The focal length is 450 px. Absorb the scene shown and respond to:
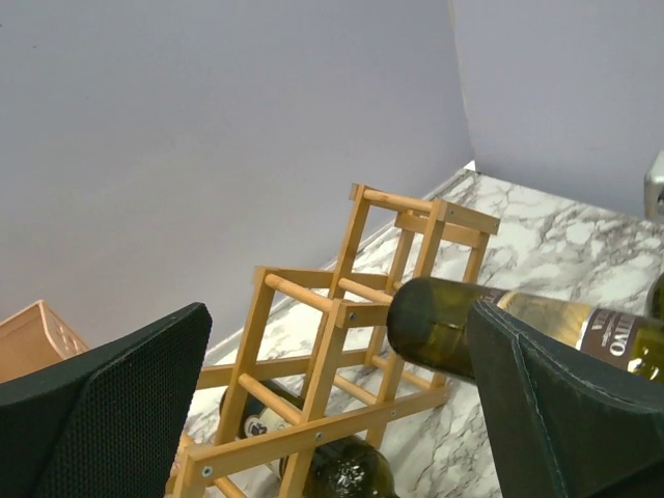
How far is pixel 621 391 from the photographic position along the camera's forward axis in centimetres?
7.1

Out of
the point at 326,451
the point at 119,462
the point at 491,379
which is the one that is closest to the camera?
the point at 119,462

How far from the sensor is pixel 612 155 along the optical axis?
2.258ft

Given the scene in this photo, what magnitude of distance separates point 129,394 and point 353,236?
422mm

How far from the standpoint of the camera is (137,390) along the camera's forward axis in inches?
4.03

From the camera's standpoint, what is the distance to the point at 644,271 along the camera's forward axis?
580 mm

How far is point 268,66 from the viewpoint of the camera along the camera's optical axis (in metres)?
0.637

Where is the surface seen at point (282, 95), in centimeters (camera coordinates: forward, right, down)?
(66.5, -7.1, -22.4)

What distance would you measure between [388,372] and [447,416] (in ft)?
0.410

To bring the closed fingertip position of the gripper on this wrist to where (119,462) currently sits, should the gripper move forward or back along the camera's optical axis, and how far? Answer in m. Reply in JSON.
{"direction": "back", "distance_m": 0.055}

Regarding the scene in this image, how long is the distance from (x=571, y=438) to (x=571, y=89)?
2.470ft

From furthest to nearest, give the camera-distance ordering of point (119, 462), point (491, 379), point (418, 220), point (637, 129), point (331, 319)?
point (637, 129) > point (418, 220) > point (331, 319) > point (491, 379) > point (119, 462)

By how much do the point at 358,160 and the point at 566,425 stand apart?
72.9 cm

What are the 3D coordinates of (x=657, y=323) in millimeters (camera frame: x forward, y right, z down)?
(254, 194, 44)

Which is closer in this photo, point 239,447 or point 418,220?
point 239,447

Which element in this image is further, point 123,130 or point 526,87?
point 526,87

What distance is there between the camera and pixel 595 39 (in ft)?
2.029

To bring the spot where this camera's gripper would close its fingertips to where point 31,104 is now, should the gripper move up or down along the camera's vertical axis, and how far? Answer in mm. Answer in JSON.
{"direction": "up", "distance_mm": 177}

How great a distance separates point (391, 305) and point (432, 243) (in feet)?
0.360

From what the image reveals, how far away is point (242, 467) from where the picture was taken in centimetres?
31.9

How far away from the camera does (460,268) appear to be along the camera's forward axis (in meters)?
0.702

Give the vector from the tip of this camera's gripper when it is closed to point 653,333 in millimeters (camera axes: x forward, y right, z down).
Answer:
(98, 184, 28)

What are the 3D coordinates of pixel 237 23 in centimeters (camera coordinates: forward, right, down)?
(59.4, -12.3, -29.4)

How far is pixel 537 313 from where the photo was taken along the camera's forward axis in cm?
28.1

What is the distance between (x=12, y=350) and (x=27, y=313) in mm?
40

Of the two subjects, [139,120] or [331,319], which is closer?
[331,319]

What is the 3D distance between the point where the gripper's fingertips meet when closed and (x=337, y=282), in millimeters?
364
